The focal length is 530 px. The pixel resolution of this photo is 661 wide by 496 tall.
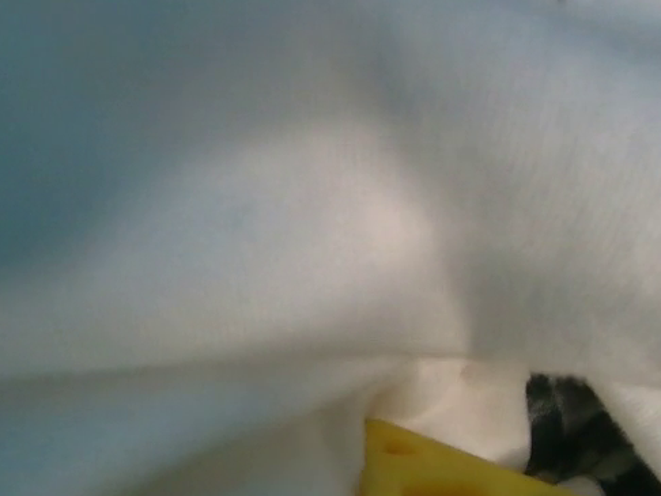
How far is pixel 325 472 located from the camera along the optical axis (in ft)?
0.221

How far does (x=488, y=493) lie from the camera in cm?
6.8

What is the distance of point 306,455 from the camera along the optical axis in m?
0.068

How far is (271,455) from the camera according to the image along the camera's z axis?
0.221 ft

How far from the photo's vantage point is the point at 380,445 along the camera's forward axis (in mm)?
78

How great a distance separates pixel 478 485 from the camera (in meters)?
0.070

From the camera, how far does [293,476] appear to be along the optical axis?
2.72 inches
